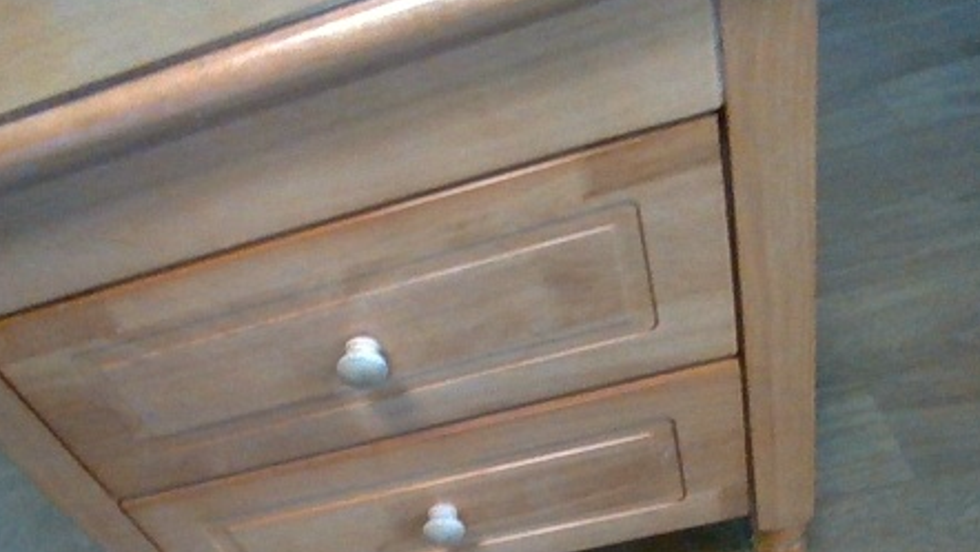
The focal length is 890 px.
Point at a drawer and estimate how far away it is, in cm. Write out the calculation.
Pixel: (573, 273)
Edges: (45, 419), (725, 234)
Apparent size = √((725 - 45)² + (419 - 234)²) = 705 px
Real size ≈ 36.7 cm
Depth = focal length · real size / apparent size = 890 · 36.7 / 705 = 46.3 cm
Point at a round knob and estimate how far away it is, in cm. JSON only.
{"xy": [360, 369], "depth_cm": 43.8}
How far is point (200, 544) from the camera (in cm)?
57.6
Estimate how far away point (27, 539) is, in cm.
94.1
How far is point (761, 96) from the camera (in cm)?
35.8
